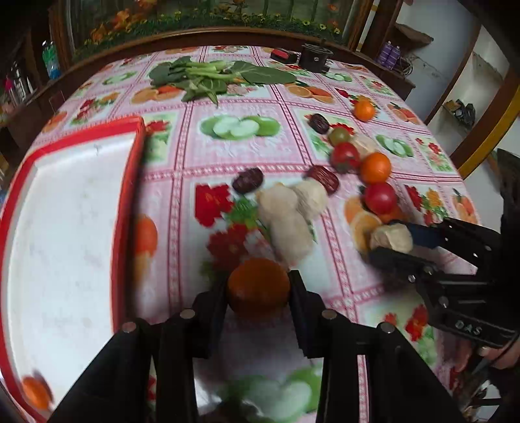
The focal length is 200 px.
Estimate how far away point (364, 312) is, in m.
0.13
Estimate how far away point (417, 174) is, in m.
0.22
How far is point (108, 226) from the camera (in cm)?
12.7
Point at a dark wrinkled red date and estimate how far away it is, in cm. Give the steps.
Location: (250, 179)
Opposite edges: (233, 188), (262, 173)
Size in the image = √((262 - 233)² + (188 - 173)²) = 33 px
Physical size ≈ 2.5 cm
Depth = focal length · physical size / size in the image = 200 · 2.5 / 33 = 15.2 cm
